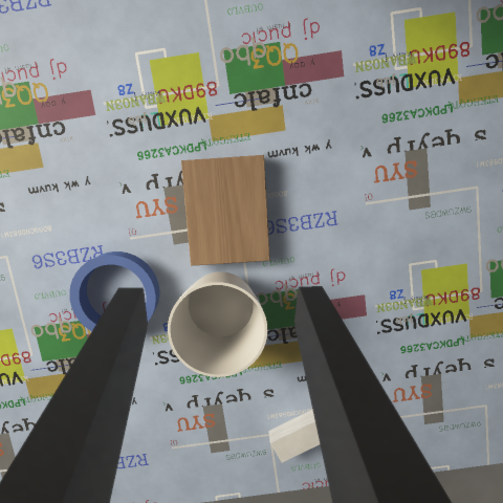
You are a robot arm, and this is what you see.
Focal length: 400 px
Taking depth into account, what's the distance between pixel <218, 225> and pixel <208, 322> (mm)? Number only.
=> 119
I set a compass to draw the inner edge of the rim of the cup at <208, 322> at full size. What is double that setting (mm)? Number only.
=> 94
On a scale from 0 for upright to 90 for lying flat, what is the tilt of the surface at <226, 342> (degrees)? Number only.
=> 8
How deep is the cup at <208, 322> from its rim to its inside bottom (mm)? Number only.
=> 78
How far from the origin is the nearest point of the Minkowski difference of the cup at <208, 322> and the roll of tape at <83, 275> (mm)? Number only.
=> 30
